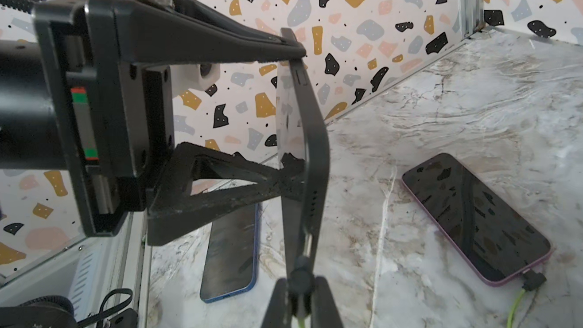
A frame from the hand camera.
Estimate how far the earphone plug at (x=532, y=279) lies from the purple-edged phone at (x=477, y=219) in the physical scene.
As the crow flies, the purple-edged phone at (x=477, y=219) to the earphone plug is 6.4 centimetres.

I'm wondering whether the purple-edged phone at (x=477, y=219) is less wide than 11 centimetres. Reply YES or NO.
YES

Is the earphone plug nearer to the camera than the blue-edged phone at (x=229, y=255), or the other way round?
Checking the blue-edged phone at (x=229, y=255) against the earphone plug, the one with less depth is the earphone plug.

